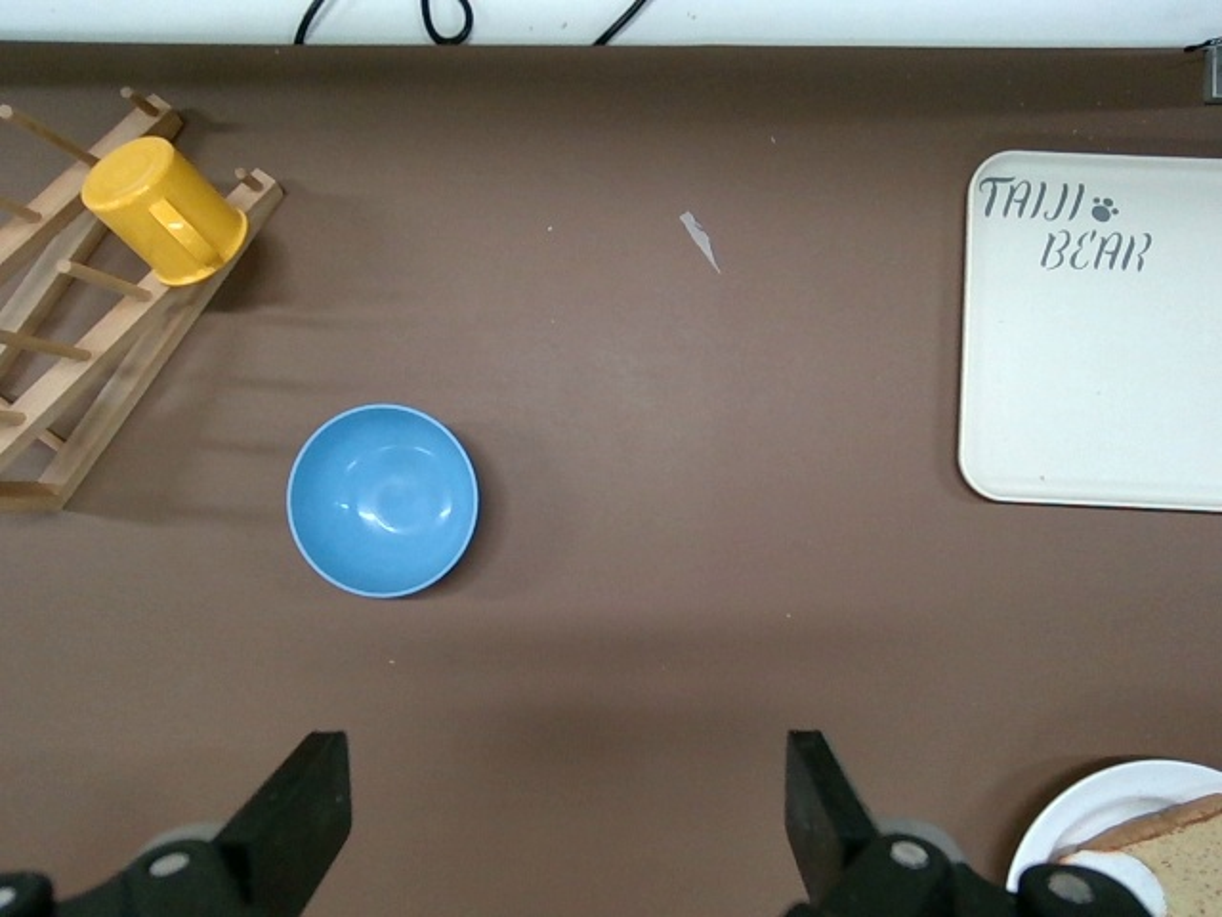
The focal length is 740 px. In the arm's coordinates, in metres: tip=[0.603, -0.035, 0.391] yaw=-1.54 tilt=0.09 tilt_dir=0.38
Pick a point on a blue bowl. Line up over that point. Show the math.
Blue bowl: at (384, 491)
Spot straight below the gripper: (620, 546)
Error right in the picture ≈ -0.176 m
Error up in the picture ≈ 0.044 m
Picture right, in the arm's axes = (cos(yaw), sin(yaw)) = (cos(-1.54), sin(-1.54)) = (0.031, -1.000)
Picture up, in the arm's axes = (-sin(yaw), cos(yaw)) = (1.000, 0.031)
Move = error right × picture right + error up × picture up = -0.176 × (0.031, -1.000) + 0.044 × (1.000, 0.031) = (0.039, 0.177) m
Goal = tip + move = (0.603, -0.035) + (0.039, 0.177) = (0.642, 0.142) m
Distance to move = √(0.039² + 0.177²) = 0.181 m
Lined up to begin with (within 0.02 m)? 0.181 ≥ 0.02, so no
